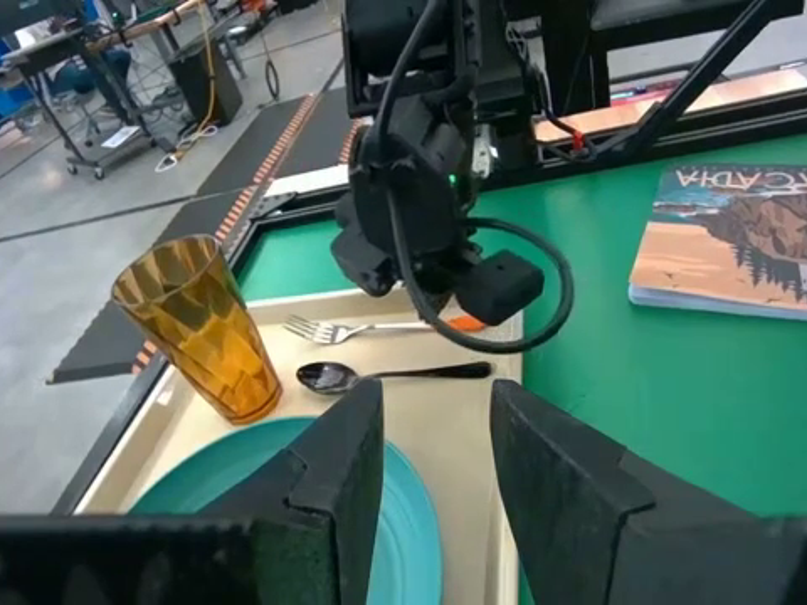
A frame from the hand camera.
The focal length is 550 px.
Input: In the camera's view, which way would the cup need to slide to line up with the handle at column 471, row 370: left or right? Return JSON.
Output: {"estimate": "right"}
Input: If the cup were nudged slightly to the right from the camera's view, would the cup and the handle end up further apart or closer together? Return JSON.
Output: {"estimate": "closer together"}
